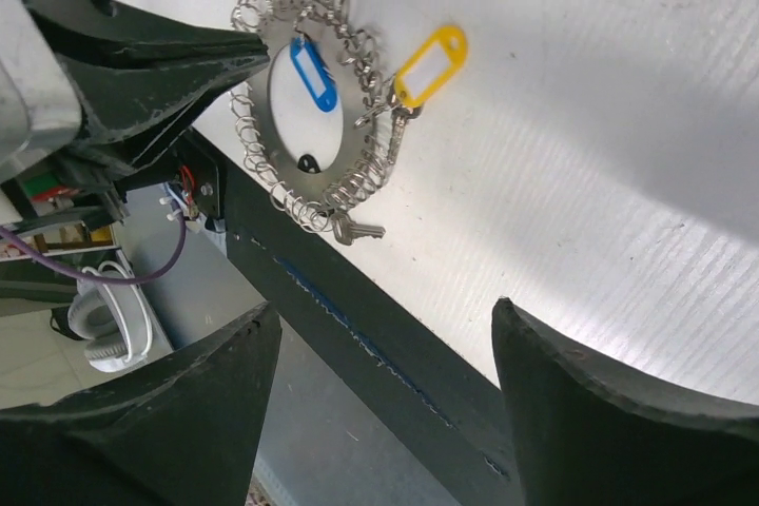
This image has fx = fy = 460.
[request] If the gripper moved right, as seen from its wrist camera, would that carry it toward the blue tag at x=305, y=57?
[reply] no
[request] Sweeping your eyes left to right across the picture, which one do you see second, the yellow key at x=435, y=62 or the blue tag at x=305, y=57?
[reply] the yellow key
